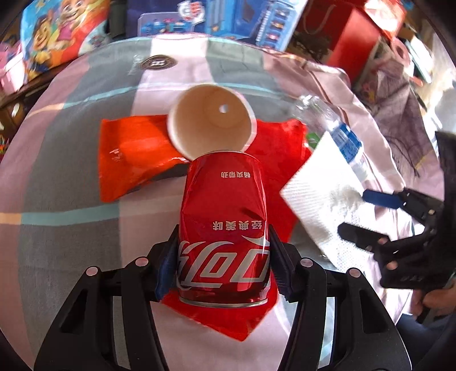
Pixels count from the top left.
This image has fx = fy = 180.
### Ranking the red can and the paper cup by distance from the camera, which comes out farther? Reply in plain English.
I'd go with the paper cup.

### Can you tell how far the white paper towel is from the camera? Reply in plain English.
That's 143 millimetres.

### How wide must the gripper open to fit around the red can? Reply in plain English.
49 millimetres

